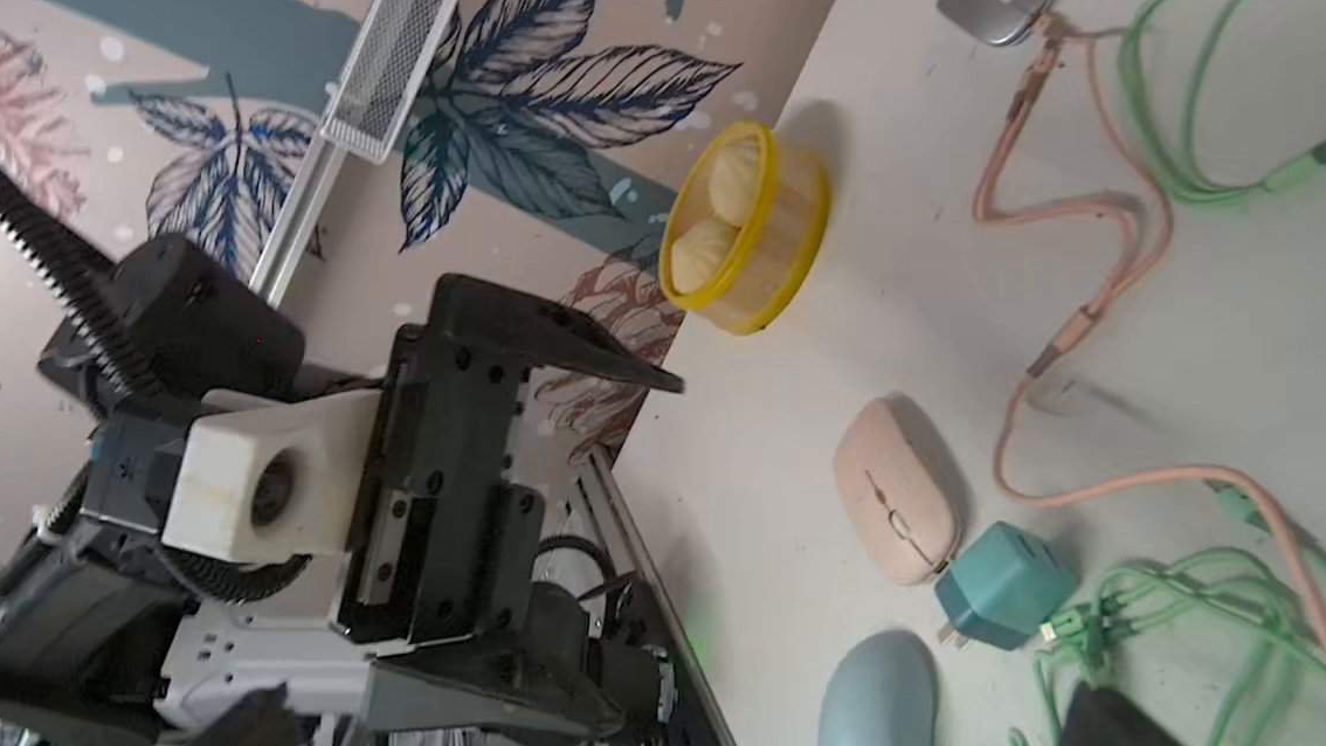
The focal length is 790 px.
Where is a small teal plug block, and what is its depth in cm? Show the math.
Pixel: (999, 582)
Endpoints: (962, 635), (1043, 542)
Apparent size = sqrt((1043 - 962)^2 + (635 - 542)^2) = 123 px
Actual size ≈ 5.3 cm
Distance = focal length * actual size / apparent size = 790 * 5.3 / 123 = 34.0 cm
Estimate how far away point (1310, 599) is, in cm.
27.7
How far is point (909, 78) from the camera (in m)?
0.607
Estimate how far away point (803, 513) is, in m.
0.530
